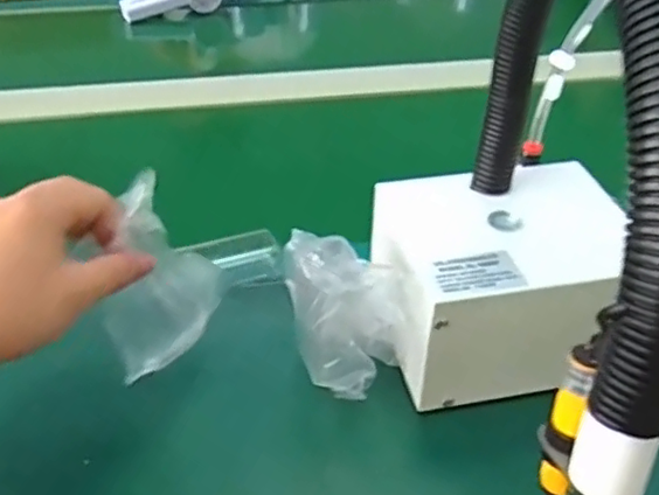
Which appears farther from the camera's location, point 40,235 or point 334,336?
point 334,336

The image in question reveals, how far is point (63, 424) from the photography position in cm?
47.5

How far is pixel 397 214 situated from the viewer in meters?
0.482

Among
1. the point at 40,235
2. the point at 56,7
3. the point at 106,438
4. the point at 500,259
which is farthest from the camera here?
the point at 56,7

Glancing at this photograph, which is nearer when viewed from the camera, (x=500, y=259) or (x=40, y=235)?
(x=40, y=235)

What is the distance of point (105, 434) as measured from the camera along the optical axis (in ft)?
1.583

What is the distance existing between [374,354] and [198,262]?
141 mm

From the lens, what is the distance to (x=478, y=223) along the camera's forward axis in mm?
470

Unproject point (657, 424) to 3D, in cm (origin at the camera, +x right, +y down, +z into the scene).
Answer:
(11.7, 6.3, 25.1)

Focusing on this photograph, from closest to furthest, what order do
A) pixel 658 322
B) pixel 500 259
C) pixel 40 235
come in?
pixel 658 322 < pixel 40 235 < pixel 500 259

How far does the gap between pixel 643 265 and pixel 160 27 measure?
1003 mm

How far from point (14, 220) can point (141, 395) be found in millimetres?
170

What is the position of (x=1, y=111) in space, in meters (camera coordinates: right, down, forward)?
(-0.388, -0.161, 0.834)

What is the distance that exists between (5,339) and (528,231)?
320 millimetres

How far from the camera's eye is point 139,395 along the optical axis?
19.31 inches

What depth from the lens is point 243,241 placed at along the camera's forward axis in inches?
22.66

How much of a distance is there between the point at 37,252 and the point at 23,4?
0.919 metres

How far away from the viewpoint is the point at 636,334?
24.1 centimetres

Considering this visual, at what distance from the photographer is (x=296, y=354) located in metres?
0.515

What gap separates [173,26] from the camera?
1.111 m

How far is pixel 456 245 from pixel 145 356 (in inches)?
8.90

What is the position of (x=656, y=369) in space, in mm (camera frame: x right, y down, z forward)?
(112, 42, 242)
